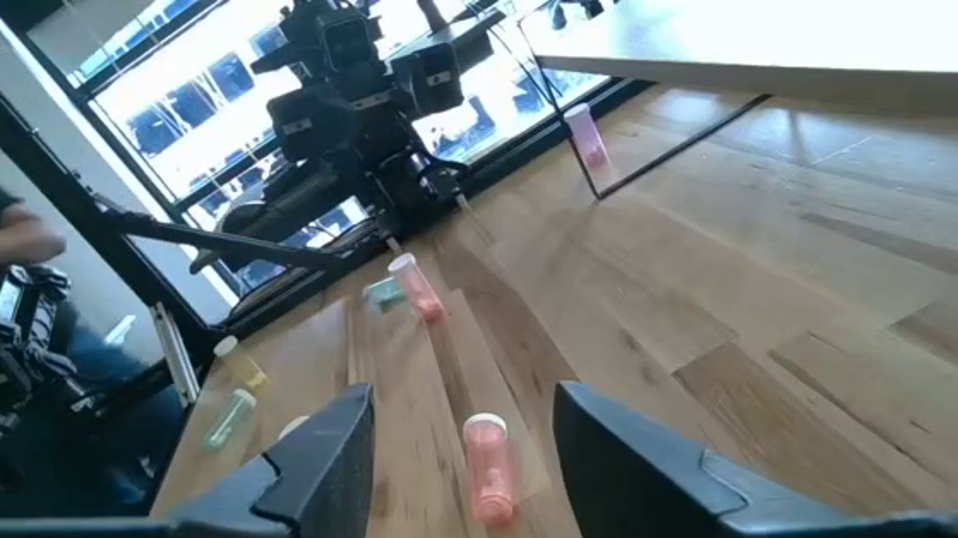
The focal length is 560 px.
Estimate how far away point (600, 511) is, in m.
0.086
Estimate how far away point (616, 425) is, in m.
0.085
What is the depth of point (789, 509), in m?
0.061
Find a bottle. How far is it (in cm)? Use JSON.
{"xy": [484, 429], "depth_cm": 33.7}
